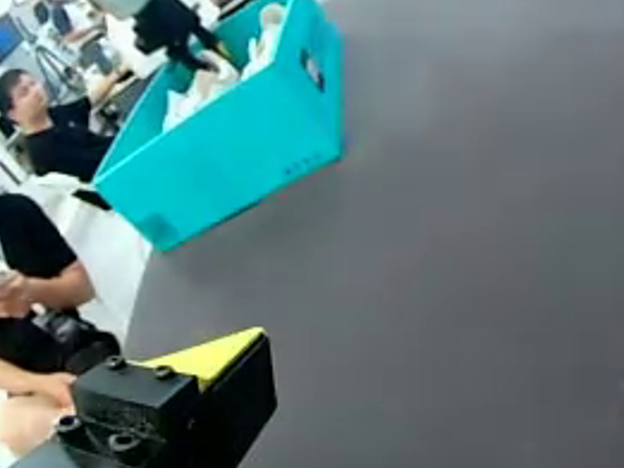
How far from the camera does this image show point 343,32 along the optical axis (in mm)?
852

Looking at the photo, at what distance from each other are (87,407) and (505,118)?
44.9 cm

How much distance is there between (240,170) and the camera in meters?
0.59

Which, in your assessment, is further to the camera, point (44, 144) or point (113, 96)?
point (113, 96)

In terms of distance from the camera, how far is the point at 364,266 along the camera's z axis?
43.9cm

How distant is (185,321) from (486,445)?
1.216 ft

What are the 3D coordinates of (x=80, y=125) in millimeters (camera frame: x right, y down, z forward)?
(-1098, -437, 2138)

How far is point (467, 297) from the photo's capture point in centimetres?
35.2

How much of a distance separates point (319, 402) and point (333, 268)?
13.2 centimetres

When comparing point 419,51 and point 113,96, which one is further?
point 113,96

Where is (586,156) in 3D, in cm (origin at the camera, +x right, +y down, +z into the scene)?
(21.7, -5.8, 35.6)

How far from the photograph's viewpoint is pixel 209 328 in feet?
1.70

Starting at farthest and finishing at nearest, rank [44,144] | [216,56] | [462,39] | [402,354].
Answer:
1. [44,144]
2. [216,56]
3. [462,39]
4. [402,354]

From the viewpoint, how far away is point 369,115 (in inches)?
23.65

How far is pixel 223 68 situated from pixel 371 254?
18.36 inches

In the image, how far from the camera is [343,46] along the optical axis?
0.80 m

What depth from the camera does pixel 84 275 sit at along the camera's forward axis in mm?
1328

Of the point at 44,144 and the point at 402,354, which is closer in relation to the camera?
the point at 402,354

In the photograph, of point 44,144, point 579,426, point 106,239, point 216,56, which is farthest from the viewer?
point 106,239

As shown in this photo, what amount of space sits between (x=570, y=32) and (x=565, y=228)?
27.7 cm

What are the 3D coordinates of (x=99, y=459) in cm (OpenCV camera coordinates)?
(-3.7, 3.7, 7.2)

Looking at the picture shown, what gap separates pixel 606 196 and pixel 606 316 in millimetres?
101

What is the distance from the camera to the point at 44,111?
1882mm
